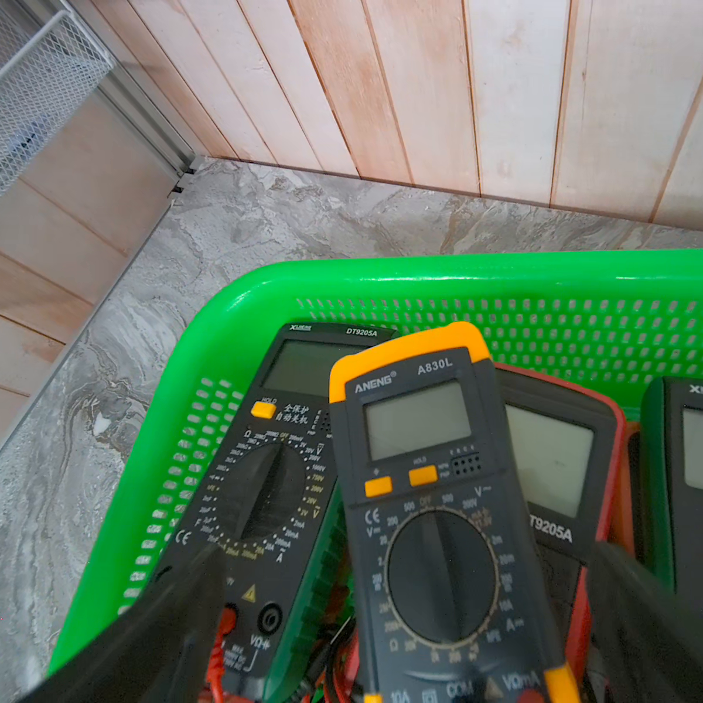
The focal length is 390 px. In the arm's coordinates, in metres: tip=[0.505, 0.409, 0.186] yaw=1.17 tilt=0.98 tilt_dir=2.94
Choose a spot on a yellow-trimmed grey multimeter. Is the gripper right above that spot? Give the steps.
Yellow-trimmed grey multimeter: pixel (457, 628)
Spot straight below the gripper: (443, 570)
Offset right in the image ≈ 0.003 m
Offset up in the image ≈ -0.015 m
Image right, in the arm's axes = (cos(yaw), sin(yaw)) = (cos(1.17), sin(1.17)) = (0.390, 0.921)
Image up, in the arm's axes = (-sin(yaw), cos(yaw)) = (-0.921, 0.390)
Move = offset right × image right + offset up × image up = 0.003 × (0.390, 0.921) + (-0.015) × (-0.921, 0.390) = (0.015, -0.003) m
Target = tip + move = (0.505, 0.409) + (0.015, -0.003) = (0.520, 0.406) m
Length of the move = √(0.015² + (-0.003)²) = 0.015 m
Lined up (within 0.02 m)? 0.015 < 0.02, so yes
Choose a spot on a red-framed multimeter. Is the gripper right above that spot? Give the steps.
Red-framed multimeter: pixel (566, 423)
Spot straight below the gripper: (443, 570)
Offset right in the image ≈ 0.047 m
Offset up in the image ≈ 0.053 m
Image right, in the arm's axes = (cos(yaw), sin(yaw)) = (cos(1.17), sin(1.17)) = (0.390, 0.921)
Image up, in the arm's axes = (-sin(yaw), cos(yaw)) = (-0.921, 0.390)
Move = offset right × image right + offset up × image up = 0.047 × (0.390, 0.921) + 0.053 × (-0.921, 0.390) = (-0.030, 0.064) m
Target = tip + move = (0.505, 0.409) + (-0.030, 0.064) = (0.475, 0.473) m
Length of the move = √((-0.030)² + 0.064²) = 0.071 m
Lined up (within 0.02 m)? 0.071 ≥ 0.02, so no
